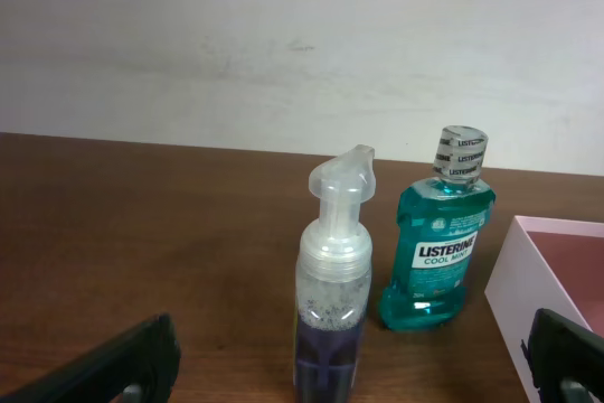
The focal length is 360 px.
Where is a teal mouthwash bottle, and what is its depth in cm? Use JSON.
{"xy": [446, 203], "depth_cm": 24.7}
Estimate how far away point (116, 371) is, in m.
0.072
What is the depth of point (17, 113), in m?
0.559
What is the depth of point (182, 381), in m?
0.255
